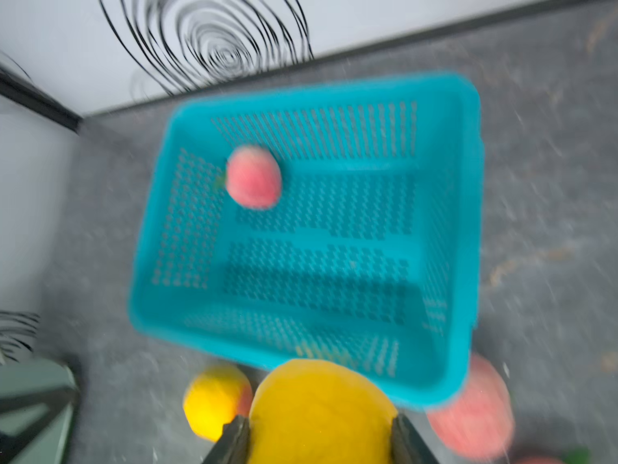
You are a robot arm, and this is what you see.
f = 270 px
1. What gripper opening do I need for the pink peach located at (254, 177)? In mm, please.
69
2. Compare the depth of the pink peach located at (254, 177) and the yellow peach located at (318, 423); which is closer to the camera?
yellow peach
3. How far back from the lens is the basket located at (318, 275)? In mm, please.
354
